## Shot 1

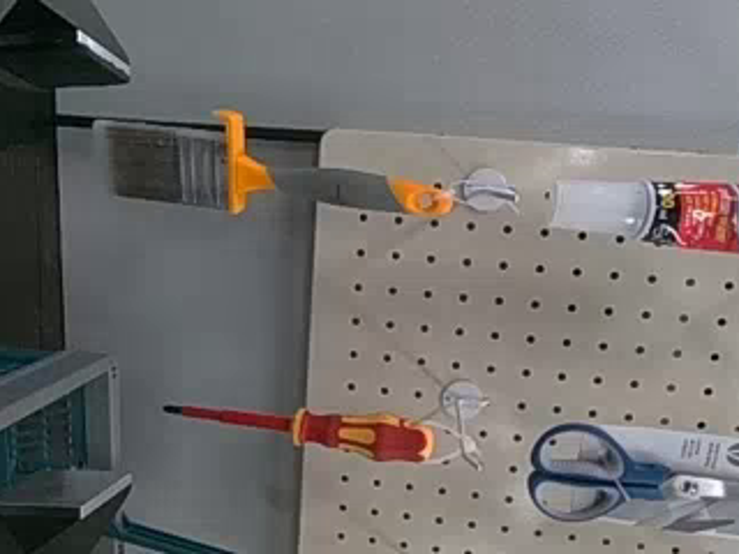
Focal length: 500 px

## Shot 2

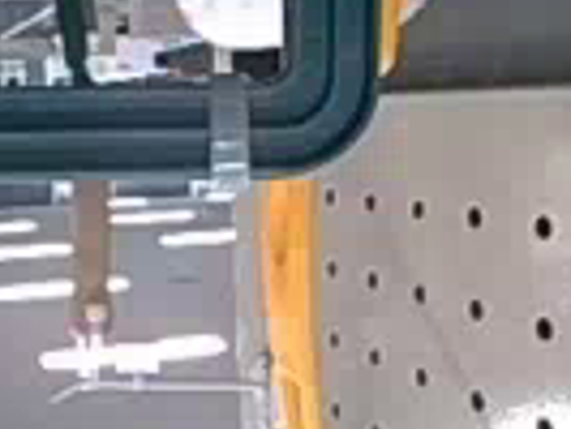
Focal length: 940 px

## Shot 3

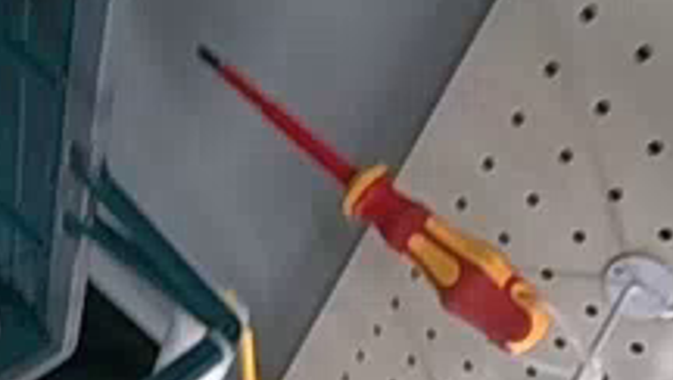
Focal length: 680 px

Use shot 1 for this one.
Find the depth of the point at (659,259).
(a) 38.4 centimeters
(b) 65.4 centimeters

a

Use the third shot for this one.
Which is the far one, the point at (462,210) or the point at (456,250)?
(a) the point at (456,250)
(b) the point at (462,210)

b

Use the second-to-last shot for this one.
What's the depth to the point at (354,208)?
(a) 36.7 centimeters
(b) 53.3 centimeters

a

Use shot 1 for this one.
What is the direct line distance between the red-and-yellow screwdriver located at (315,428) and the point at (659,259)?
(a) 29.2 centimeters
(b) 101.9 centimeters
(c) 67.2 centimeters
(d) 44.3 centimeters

a

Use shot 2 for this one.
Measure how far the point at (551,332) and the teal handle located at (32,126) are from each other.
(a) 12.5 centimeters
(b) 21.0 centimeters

b

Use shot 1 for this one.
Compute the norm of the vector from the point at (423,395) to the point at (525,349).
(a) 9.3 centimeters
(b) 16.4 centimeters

a

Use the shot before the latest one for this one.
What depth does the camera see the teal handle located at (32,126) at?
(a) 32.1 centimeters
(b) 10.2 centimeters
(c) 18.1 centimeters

b

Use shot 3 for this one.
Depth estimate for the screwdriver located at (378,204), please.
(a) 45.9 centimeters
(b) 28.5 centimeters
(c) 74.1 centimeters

b

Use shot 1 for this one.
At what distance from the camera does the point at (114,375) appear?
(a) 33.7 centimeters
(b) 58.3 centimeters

a

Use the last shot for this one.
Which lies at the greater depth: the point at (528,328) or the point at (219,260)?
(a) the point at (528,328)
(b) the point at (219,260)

b

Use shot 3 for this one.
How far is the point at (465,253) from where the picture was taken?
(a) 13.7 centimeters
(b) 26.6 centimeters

b

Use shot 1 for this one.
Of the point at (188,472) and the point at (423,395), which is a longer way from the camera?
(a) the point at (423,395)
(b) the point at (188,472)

b

